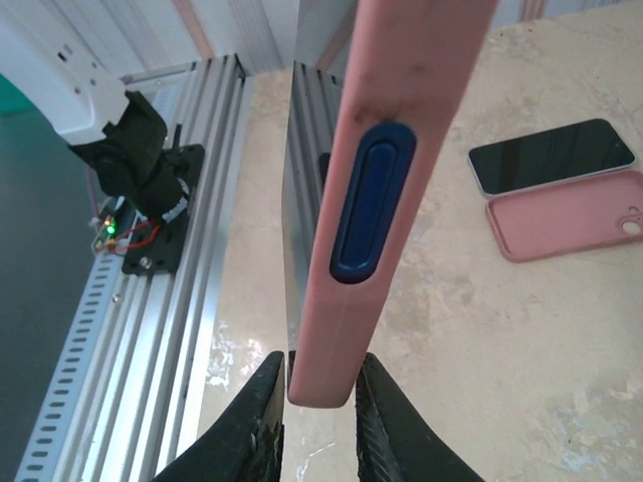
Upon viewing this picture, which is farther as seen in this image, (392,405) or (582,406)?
(582,406)

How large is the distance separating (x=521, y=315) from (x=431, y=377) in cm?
9.6

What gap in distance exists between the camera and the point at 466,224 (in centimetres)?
40.1

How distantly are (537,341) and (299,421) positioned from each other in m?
0.211

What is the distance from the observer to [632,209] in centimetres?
36.7

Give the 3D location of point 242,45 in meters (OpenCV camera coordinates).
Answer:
(-0.129, -0.325, 0.663)

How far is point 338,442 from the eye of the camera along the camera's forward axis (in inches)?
12.69

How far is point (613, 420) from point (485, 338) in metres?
0.100

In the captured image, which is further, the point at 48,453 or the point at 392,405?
the point at 48,453

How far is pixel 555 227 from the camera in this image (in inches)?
14.75

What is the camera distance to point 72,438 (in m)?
0.376

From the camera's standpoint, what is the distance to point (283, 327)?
1.269ft

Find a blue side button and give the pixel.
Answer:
[362,201]

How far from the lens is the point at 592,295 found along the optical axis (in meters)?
0.338

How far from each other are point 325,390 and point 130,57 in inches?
30.33

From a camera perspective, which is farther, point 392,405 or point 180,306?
point 180,306

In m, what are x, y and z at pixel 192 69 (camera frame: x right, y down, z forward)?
(-0.218, -0.290, 0.677)

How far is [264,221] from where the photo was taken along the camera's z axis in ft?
1.520
